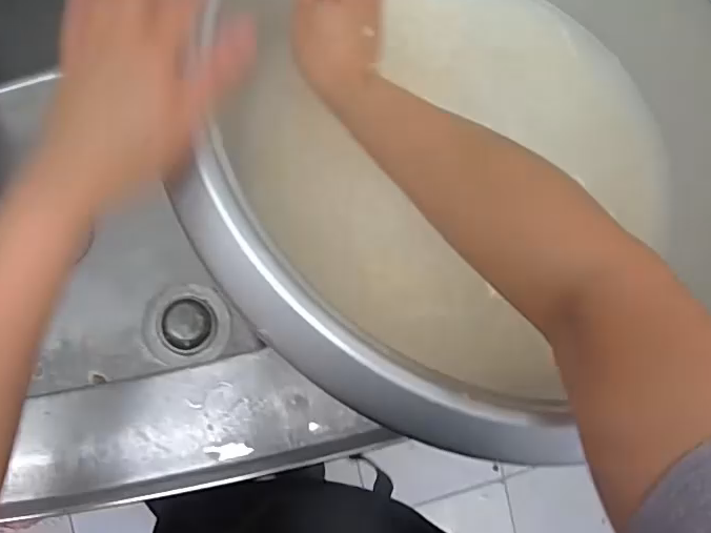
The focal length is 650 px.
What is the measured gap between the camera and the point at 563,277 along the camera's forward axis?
276mm

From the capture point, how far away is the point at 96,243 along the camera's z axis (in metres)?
0.765

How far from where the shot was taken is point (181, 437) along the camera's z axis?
1.454 ft

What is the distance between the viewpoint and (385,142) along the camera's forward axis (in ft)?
1.227

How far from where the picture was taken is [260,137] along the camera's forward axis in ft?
1.522

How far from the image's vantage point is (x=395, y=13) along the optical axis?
0.531 m

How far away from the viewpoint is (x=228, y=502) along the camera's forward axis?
16.67 inches

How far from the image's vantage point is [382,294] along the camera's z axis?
462 millimetres
